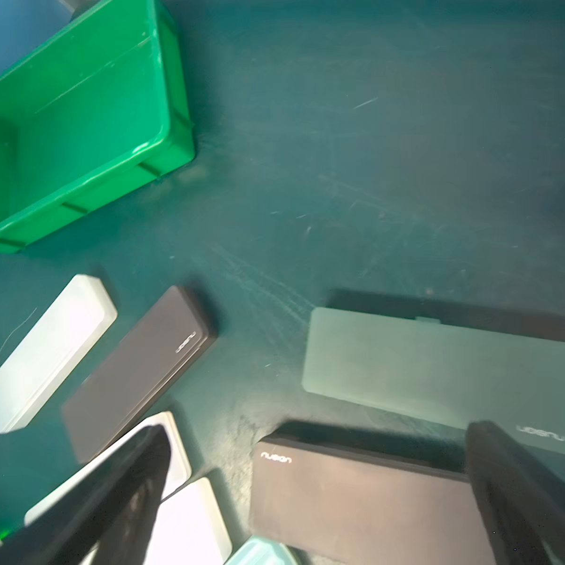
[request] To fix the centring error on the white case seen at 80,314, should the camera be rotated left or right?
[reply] left
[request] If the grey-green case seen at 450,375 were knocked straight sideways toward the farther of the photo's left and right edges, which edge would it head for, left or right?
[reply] left
